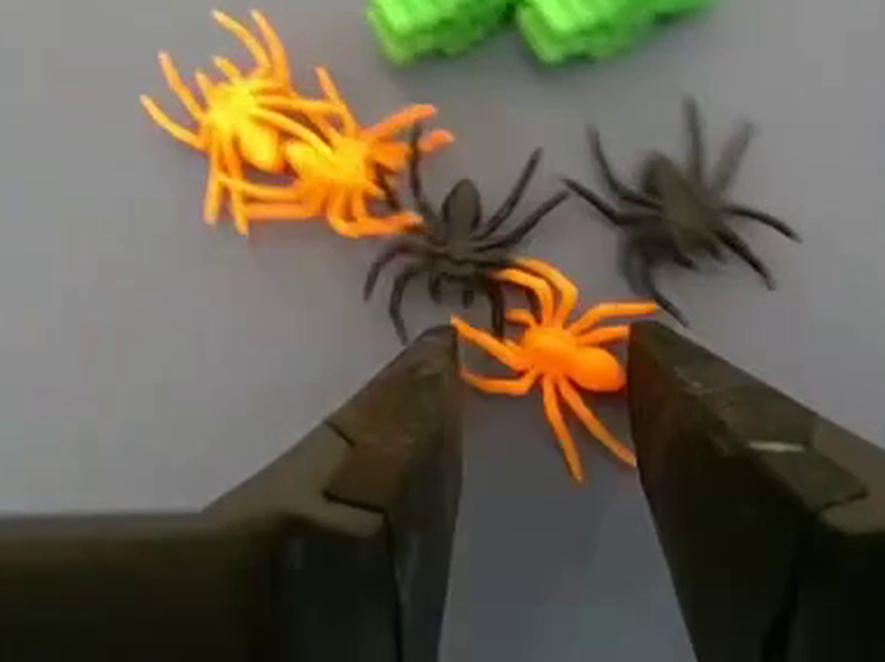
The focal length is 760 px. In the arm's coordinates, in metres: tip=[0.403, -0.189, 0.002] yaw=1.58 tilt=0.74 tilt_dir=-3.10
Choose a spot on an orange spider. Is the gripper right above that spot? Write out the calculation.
Orange spider: at (544, 349)
Spot straight below the gripper: (538, 370)
Error right in the picture ~ 0.001 m
Error up in the picture ~ 0.003 m
Picture right, in the arm's axes = (cos(yaw), sin(yaw)) = (cos(1.58), sin(1.58)) = (-0.009, 1.000)
Picture up, in the arm's axes = (-sin(yaw), cos(yaw)) = (-1.000, -0.009)
Move = error right * picture right + error up * picture up = 0.001 * (-0.009, 1.000) + 0.003 * (-1.000, -0.009) = (-0.003, 0.001) m
New position = tip + move = (0.403, -0.189) + (-0.003, 0.001) = (0.400, -0.188) m
Length of the move = sqrt((-0.003)**2 + 0.001**2) = 0.003 m
Lined up (within 0.02 m)? 0.003 < 0.02, so yes
